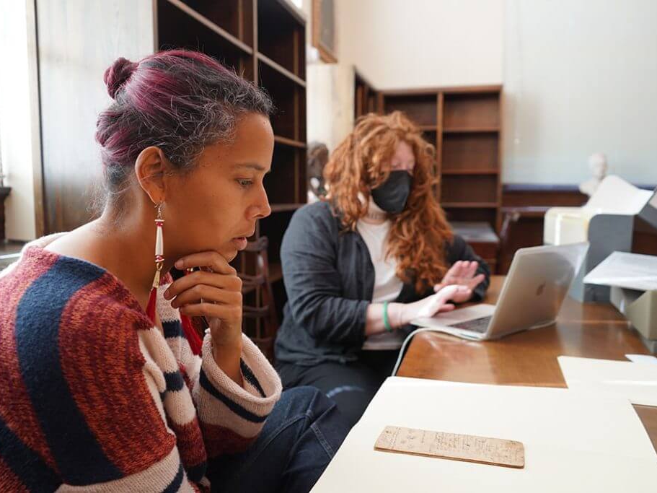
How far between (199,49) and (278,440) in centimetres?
164

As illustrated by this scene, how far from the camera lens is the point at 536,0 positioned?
5744mm

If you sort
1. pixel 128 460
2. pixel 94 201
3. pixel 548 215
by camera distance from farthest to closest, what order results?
pixel 548 215
pixel 94 201
pixel 128 460

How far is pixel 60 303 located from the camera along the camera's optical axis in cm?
65

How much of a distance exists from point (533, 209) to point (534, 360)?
4537mm

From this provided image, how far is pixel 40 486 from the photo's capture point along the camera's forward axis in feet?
2.11

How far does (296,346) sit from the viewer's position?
171 centimetres

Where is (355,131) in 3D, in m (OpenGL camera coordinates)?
(0.09, 0.37, -1.89)

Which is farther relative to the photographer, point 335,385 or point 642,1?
point 642,1

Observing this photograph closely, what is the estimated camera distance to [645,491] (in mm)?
625

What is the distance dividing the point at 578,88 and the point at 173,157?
18.8ft

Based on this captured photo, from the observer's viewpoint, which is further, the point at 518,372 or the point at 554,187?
the point at 554,187

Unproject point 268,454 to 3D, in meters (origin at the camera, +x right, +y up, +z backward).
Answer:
(-0.10, -0.35, -0.97)

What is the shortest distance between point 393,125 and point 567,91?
177 inches

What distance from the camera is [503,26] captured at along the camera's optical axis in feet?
19.0

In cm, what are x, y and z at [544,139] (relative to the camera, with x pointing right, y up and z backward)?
(210, 104, -572)

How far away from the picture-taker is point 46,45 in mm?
1572

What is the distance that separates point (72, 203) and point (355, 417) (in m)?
0.98

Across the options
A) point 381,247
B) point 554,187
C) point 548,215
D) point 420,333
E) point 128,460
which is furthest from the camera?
point 554,187

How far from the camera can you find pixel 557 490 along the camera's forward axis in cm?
63

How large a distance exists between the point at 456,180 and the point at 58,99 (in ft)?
15.2

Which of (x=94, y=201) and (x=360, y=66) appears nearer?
(x=94, y=201)

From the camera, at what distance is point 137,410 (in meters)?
0.66
